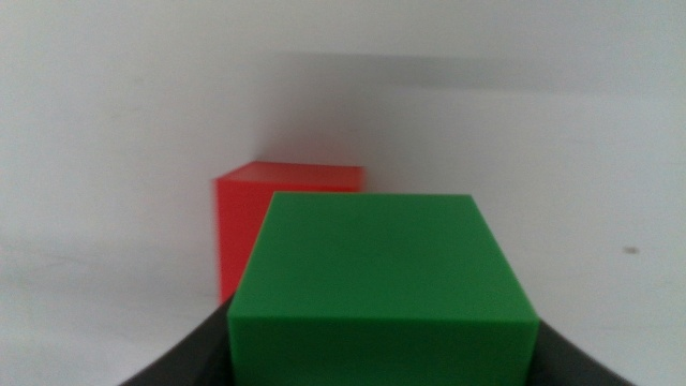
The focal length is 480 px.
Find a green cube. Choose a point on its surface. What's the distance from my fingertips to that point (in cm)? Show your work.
Where the fingertips would meet: pixel (365, 326), depth ≈ 11.9 cm
Green cube: pixel (381, 281), depth ≈ 8.6 cm
Ahead = object depth - fingertip depth = 8.6 - 11.9 = -3.3 cm
Right of the fingertips ≈ 0.1 cm
Down from the fingertips ≈ -1.7 cm
Straight-line distance = √(ahead² + right² + down²) = √((-3.3)² + 0.1² + (-1.7)²) = 3.7 cm
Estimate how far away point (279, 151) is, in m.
0.21
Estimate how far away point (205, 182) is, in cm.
21.2
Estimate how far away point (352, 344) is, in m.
0.08
